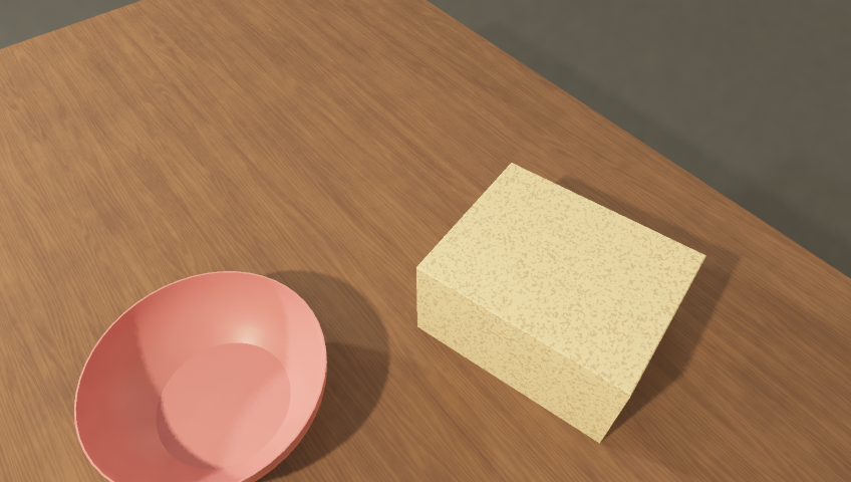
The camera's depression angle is 52°.
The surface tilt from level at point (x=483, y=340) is 90°.
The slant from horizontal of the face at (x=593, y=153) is 0°.
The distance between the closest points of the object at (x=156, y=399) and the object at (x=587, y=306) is 8.0 cm.
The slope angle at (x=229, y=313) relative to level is 48°.
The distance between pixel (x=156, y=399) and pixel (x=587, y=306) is 34.2 cm.
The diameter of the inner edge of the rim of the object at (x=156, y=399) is 17.3 cm.
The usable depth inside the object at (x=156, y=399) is 5.5 cm.
